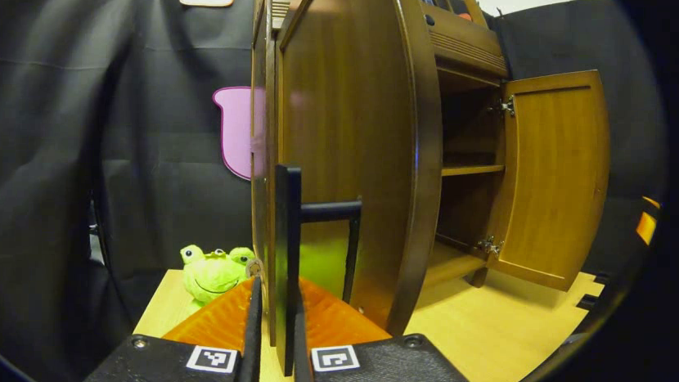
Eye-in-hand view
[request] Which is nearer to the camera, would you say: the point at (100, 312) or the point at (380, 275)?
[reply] point at (380, 275)
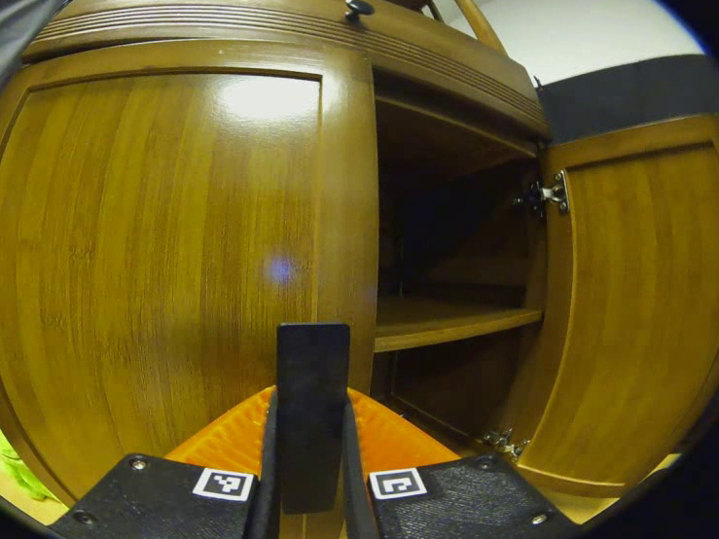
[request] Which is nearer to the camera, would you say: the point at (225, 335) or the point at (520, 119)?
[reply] point at (225, 335)
